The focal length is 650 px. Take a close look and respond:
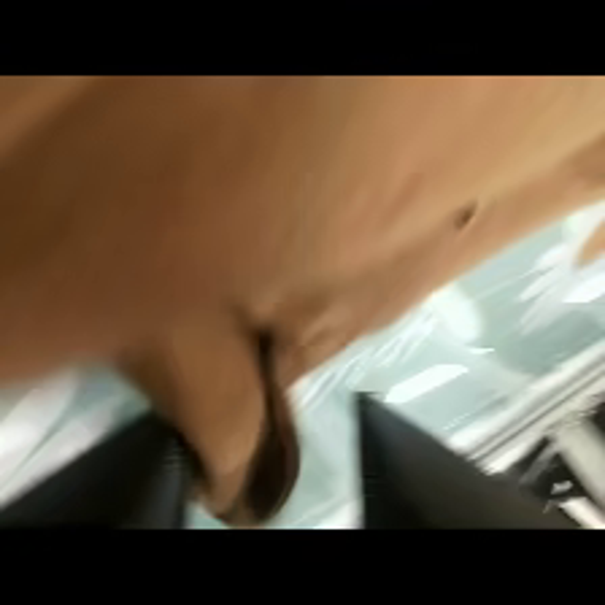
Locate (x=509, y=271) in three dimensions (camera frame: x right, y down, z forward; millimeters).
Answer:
(96, -18, 275)

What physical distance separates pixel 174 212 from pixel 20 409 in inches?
2.20

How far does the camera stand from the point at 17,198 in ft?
0.367

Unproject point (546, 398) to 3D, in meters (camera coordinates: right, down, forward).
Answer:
(0.195, 0.063, 0.476)

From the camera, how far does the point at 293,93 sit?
0.136 metres

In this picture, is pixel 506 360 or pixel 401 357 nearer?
pixel 401 357

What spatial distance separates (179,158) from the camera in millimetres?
128

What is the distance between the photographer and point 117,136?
116 mm

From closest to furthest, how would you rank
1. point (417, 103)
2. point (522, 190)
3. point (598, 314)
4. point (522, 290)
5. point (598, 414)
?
point (417, 103)
point (522, 190)
point (522, 290)
point (598, 314)
point (598, 414)

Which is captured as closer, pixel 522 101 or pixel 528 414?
pixel 522 101

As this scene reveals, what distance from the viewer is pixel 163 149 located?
124mm

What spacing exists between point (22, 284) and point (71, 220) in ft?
0.052

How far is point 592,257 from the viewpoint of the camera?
13.19 inches

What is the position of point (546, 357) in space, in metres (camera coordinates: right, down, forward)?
(0.166, 0.028, 0.406)

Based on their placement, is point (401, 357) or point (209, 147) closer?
point (209, 147)

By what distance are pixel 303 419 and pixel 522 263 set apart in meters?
0.120

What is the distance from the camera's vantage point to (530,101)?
19.8cm

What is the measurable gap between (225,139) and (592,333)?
0.381 meters

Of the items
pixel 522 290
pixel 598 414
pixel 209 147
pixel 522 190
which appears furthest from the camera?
pixel 598 414

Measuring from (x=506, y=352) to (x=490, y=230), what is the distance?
0.129 meters

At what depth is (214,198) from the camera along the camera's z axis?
0.462 ft

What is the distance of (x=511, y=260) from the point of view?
0.888 feet

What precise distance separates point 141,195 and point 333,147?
5.1cm
